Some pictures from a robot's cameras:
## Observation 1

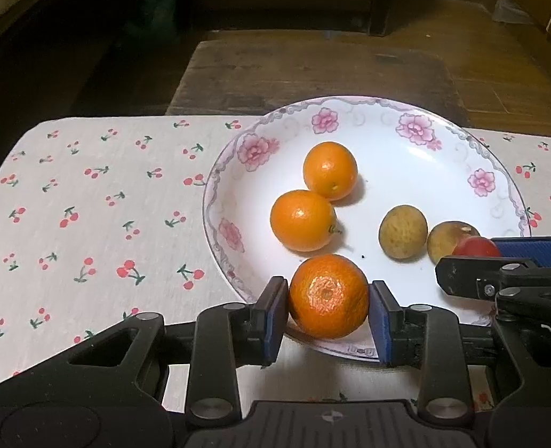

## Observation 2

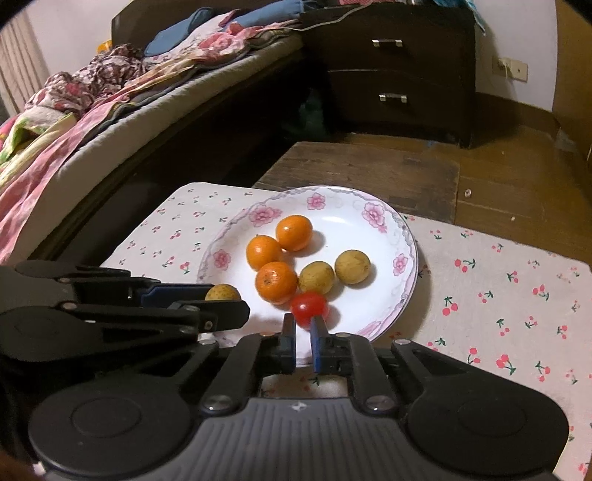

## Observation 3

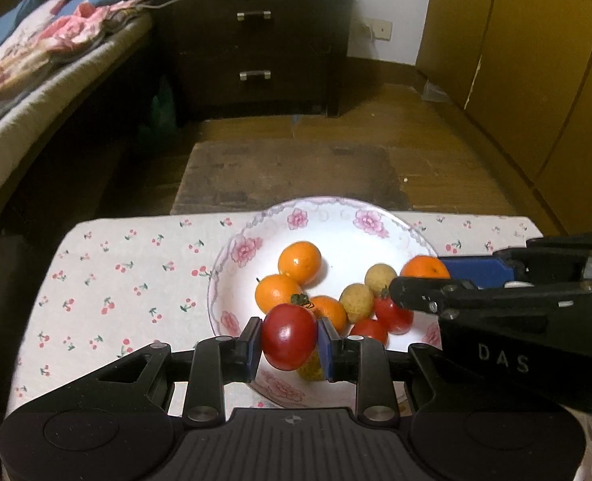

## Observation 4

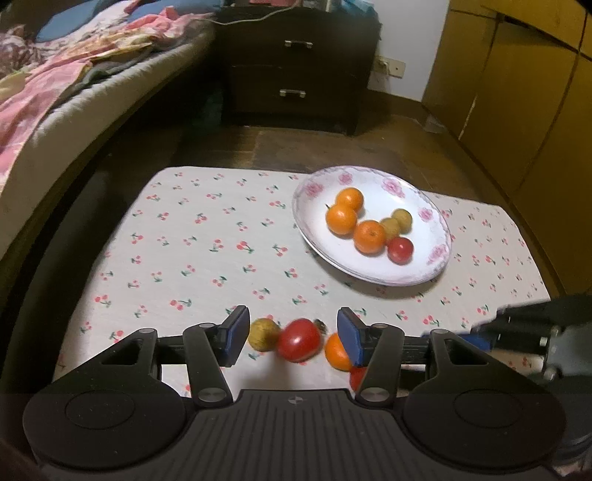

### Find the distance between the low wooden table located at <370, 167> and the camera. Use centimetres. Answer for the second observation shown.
36.2 cm

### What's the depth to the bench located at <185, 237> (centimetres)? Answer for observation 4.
28.2 cm

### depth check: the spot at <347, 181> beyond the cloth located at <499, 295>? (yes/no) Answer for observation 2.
yes

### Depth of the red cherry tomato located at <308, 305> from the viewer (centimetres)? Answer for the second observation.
19.4 cm

